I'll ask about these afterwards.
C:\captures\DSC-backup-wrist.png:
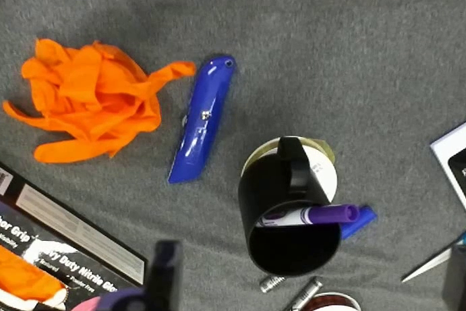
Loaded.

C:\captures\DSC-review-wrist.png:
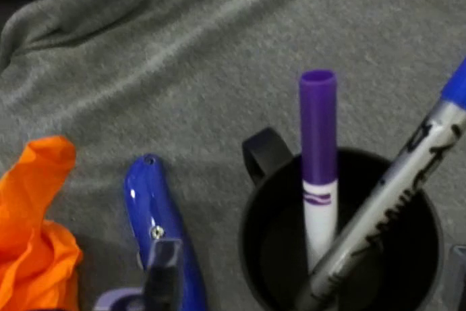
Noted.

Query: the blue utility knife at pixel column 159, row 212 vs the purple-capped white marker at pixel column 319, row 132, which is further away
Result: blue utility knife
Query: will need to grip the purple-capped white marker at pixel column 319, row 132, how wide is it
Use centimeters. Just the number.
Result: 1.4
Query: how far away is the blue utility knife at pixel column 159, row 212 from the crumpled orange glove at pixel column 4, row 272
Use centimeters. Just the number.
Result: 10.1
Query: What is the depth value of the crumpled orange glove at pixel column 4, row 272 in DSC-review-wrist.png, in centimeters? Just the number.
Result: 29.2
